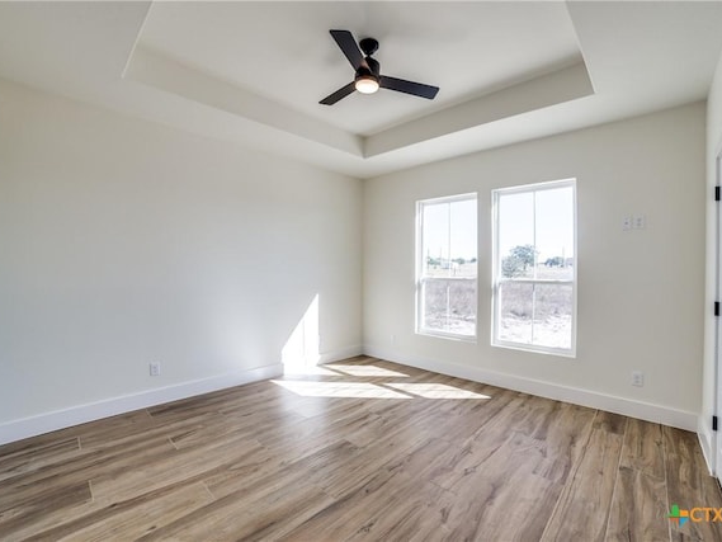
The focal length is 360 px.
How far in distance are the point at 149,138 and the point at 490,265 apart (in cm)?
377

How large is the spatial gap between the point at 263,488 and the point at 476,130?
3472 millimetres

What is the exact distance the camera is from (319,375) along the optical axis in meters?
4.48

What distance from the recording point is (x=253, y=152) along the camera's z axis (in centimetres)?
416

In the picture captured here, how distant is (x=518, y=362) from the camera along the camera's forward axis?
388 cm

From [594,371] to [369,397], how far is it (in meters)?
2.20

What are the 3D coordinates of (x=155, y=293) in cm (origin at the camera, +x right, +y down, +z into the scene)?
(-198, 22, 349)

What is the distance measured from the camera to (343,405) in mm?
3493

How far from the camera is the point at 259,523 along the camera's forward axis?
1.90 m

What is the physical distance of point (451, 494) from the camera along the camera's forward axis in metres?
2.12

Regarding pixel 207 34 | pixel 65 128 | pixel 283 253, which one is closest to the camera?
pixel 207 34

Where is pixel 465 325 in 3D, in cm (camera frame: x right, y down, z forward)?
(131, 69, 445)

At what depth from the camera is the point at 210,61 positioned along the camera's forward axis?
2847mm

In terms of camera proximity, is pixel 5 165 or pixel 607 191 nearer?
pixel 5 165

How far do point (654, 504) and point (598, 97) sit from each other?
111 inches

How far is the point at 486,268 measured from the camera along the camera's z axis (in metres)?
4.14

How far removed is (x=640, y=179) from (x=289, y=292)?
3.85 meters

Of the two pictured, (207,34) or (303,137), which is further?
(303,137)

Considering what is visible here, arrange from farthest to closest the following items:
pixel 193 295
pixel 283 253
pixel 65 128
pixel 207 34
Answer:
pixel 283 253, pixel 193 295, pixel 65 128, pixel 207 34

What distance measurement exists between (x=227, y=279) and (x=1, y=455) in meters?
2.14

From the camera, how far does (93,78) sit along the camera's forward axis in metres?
2.66

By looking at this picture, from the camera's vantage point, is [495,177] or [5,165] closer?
[5,165]

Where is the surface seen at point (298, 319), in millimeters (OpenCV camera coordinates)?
(-809, 633, 4693)
